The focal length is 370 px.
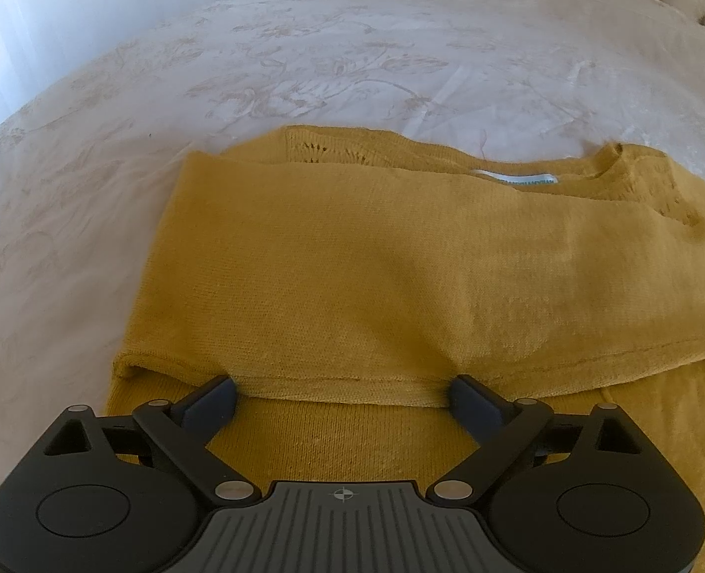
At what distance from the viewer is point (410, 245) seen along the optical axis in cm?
15.0

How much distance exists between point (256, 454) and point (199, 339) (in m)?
0.050

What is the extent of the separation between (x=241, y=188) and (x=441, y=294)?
11.4 cm

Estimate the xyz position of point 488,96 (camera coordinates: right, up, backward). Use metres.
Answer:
(0.101, 0.140, -0.234)

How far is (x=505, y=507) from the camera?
0.053 metres

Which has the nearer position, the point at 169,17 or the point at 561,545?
the point at 561,545

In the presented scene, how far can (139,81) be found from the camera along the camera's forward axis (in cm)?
33.1

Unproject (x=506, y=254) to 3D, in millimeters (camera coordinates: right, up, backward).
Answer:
(64, 13, -144)

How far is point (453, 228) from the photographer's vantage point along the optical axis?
154 mm

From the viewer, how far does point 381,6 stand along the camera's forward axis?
1.458ft

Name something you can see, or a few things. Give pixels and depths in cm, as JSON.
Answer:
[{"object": "bed cover", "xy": [347, 64], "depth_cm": 27.7}, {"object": "mustard-yellow knit sweater", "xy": [347, 273], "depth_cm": 14.4}, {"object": "white neck label", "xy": [516, 178], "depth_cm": 17.8}]

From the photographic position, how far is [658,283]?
12.7 centimetres

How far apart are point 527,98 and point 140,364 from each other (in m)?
0.300

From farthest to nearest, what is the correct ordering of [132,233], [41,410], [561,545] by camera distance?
[132,233] → [41,410] → [561,545]

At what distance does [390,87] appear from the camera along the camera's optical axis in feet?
0.794

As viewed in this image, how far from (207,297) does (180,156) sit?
4.78 inches

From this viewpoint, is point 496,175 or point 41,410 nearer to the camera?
point 41,410

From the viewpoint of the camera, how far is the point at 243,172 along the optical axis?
18.8 cm
